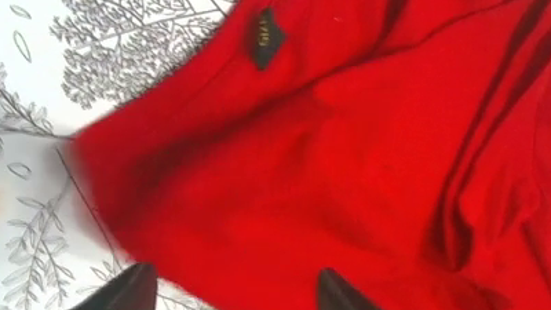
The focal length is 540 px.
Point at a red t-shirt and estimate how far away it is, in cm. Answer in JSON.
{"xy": [385, 113], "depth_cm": 23.4}
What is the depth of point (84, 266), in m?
0.20
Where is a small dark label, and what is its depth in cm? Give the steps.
Pixel: (265, 37)
Endpoints: (264, 69), (271, 9)
Size in pixels = √((271 − 264)² + (69 − 9)²) = 60 px
Actual size ≈ 2.1 cm
Depth = focal length × actual size ÷ size in pixels = 540 × 2.1 ÷ 60 = 18.9 cm
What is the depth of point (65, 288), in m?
0.20
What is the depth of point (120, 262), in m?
0.21
